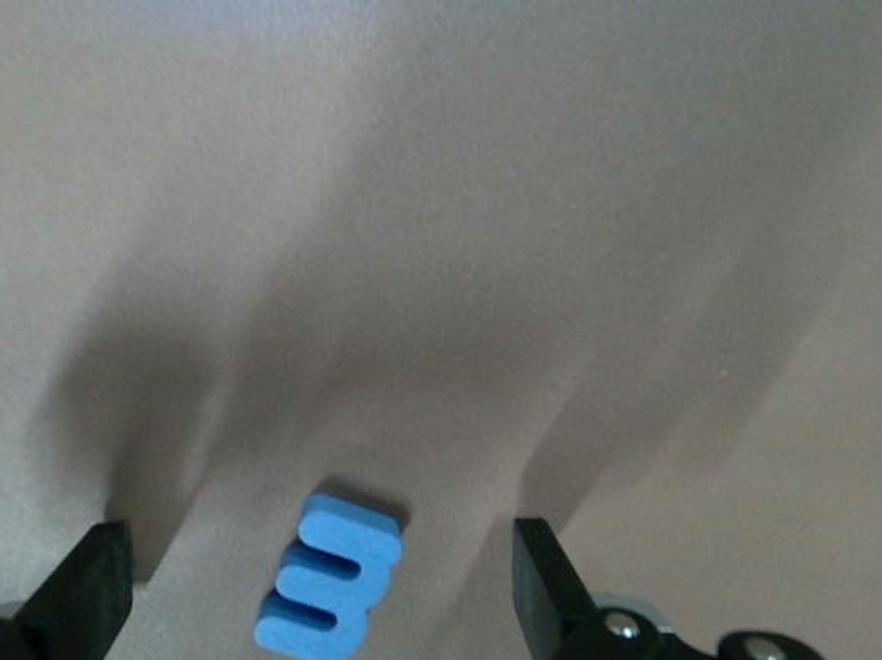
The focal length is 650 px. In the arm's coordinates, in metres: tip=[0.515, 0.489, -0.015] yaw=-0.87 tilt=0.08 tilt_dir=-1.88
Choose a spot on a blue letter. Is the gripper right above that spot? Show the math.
Blue letter: pixel (331, 580)
Going straight down, the gripper lands at: (321, 529)
Offset right in the picture ≈ 0.002 m
Offset up in the picture ≈ -0.001 m
Picture right, in the arm's axes = (cos(yaw), sin(yaw)) = (cos(-0.87), sin(-0.87)) = (0.645, -0.764)
Picture up, in the arm's axes = (-sin(yaw), cos(yaw)) = (0.764, 0.645)
Move = offset right × picture right + offset up × picture up = 0.002 × (0.645, -0.764) + (-0.001) × (0.764, 0.645) = (0.001, -0.002) m
Goal = tip + move = (0.515, 0.489) + (0.001, -0.002) = (0.516, 0.487) m
Distance to move = √(0.001² + (-0.002)²) = 0.002 m
Lined up (within 0.02 m)? 0.002 < 0.02, so yes
